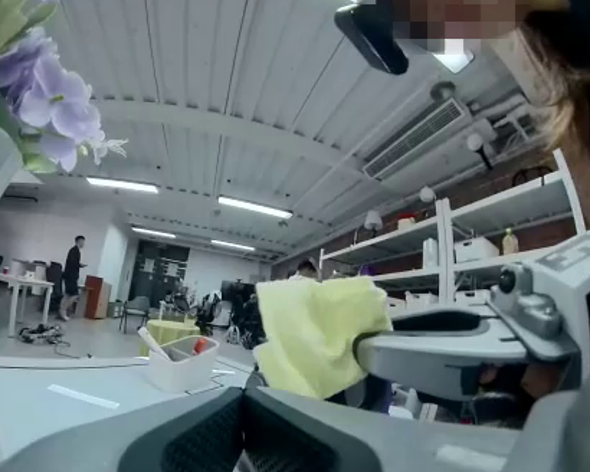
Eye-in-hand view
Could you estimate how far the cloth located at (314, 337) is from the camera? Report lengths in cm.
around 14.2 centimeters
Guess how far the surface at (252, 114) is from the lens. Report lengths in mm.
around 2271 millimeters
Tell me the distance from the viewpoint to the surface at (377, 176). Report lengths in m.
around 2.679 meters
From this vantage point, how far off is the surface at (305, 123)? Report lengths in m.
around 2.398 meters
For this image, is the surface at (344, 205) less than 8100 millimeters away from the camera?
yep
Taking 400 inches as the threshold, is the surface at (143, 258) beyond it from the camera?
nope
